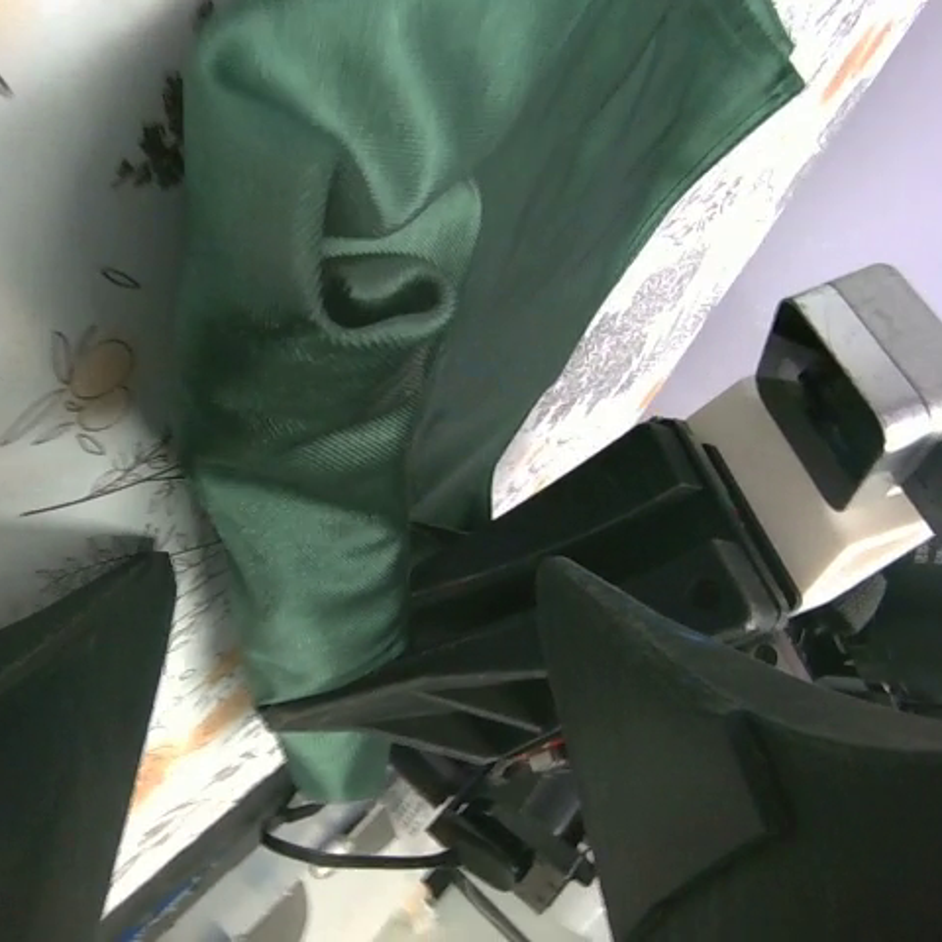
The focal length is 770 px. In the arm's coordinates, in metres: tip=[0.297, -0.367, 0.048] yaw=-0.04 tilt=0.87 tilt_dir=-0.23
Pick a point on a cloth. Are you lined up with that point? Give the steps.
Cloth: at (426, 185)
Spot straight below the gripper: (350, 571)
Error right in the image ≈ 0.022 m
Error up in the image ≈ 0.072 m
Image right, in the arm's axes = (cos(yaw), sin(yaw)) = (cos(-0.04), sin(-0.04)) = (0.999, -0.040)
Image up, in the arm's axes = (-sin(yaw), cos(yaw)) = (0.040, 0.999)
Move = error right × image right + error up × image up = 0.022 × (0.999, -0.040) + 0.072 × (0.040, 0.999) = (0.025, 0.071) m
New position = tip + move = (0.297, -0.367) + (0.025, 0.071) = (0.322, -0.296) m
Length of the move = √(0.025² + 0.071²) = 0.075 m
Lined up (within 0.02 m)? 0.075 ≥ 0.02, so no
